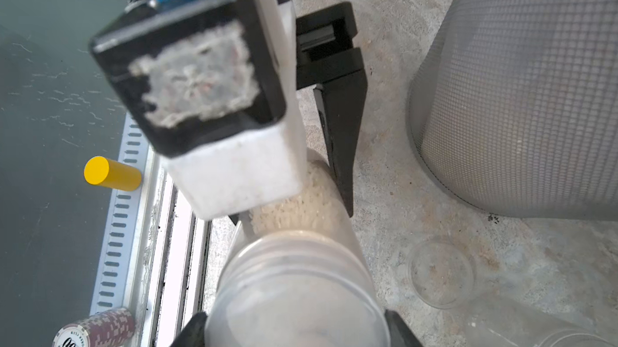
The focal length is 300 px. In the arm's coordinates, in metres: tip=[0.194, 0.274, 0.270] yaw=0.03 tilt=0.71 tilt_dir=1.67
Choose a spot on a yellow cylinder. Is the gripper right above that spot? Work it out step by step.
Yellow cylinder: at (112, 173)
Where the gripper would land: (304, 261)
Error right in the image ~ -0.214 m
Error up in the image ~ 0.088 m
Image right, in the arm's axes = (cos(yaw), sin(yaw)) = (cos(0.03), sin(0.03)) = (1.000, 0.030)
Image up, in the arm's axes = (-sin(yaw), cos(yaw)) = (-0.030, 1.000)
Move = error right * image right + error up * image up = -0.214 * (1.000, 0.030) + 0.088 * (-0.030, 1.000) = (-0.217, 0.082) m
Goal = tip + move = (0.194, 0.274) + (-0.217, 0.082) = (-0.023, 0.356) m
Distance to move = sqrt((-0.217)**2 + 0.082**2) = 0.232 m
Lined up (within 0.02 m)? 0.232 >= 0.02, so no
